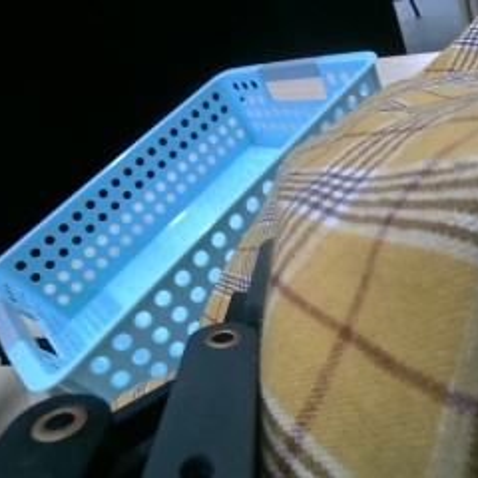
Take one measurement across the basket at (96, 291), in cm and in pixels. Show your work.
Real span: about 28.3 cm
Opposite edges: (18, 370), (374, 70)
Apparent span = sqrt((374 - 18)^2 + (370 - 70)^2) = 466 px
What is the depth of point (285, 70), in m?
0.377
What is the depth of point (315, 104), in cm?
38.1
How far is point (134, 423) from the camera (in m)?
0.072
